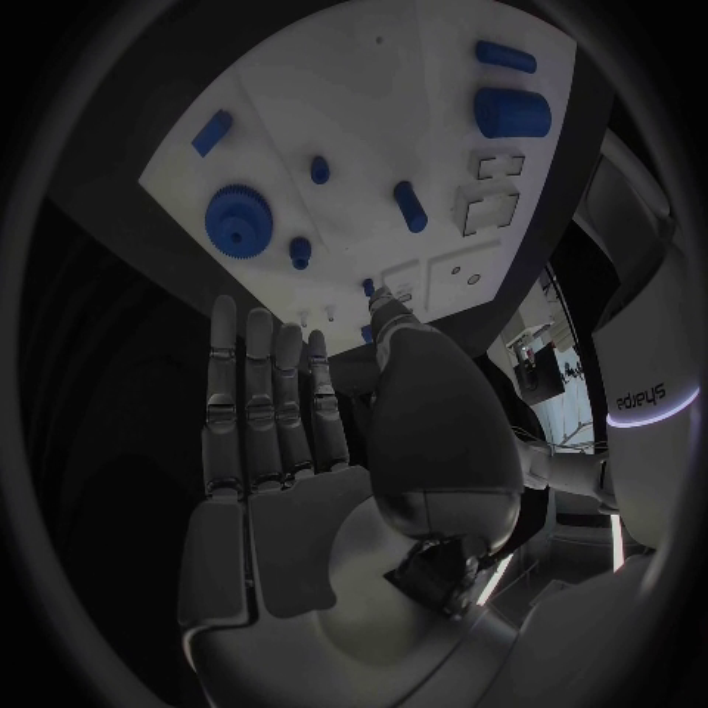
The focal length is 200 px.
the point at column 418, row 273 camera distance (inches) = 9.7
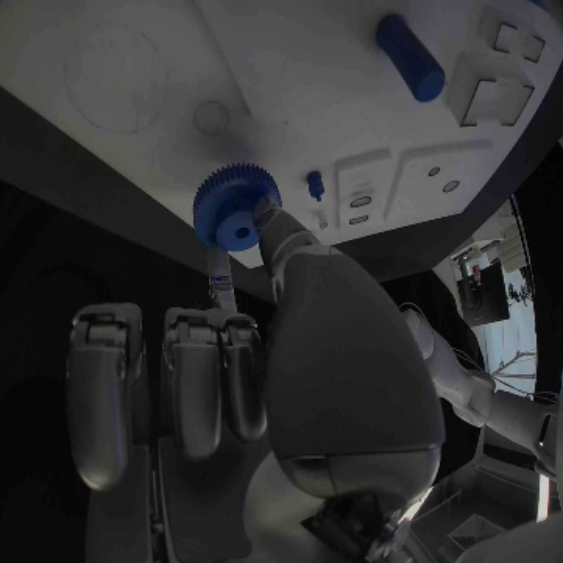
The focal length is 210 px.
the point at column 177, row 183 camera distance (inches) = 6.2
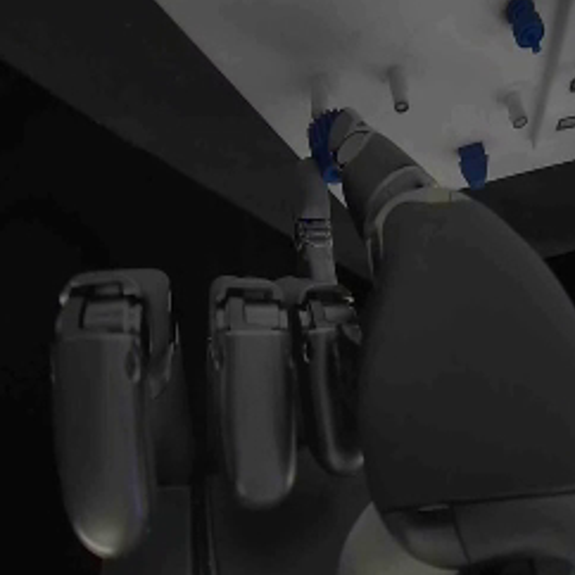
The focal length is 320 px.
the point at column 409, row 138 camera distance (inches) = 7.3
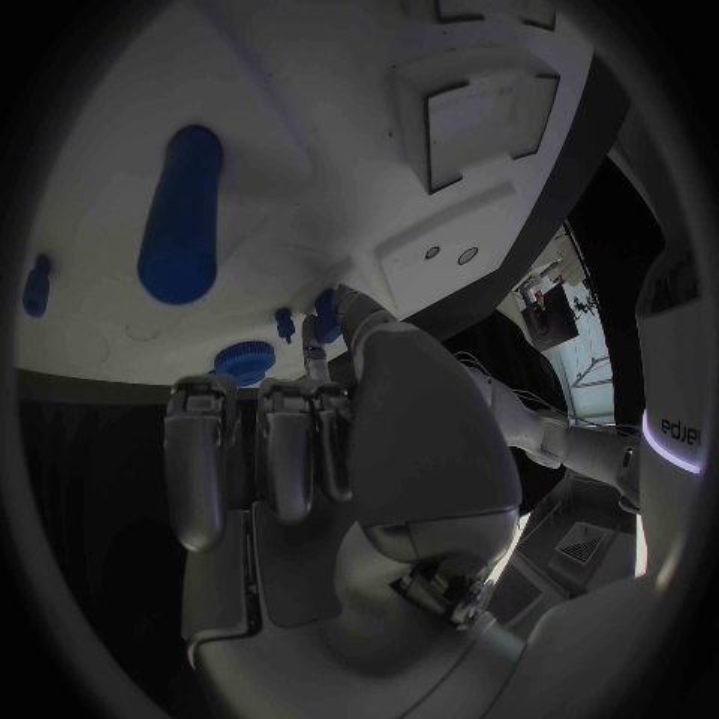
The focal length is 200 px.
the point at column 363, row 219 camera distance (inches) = 4.1
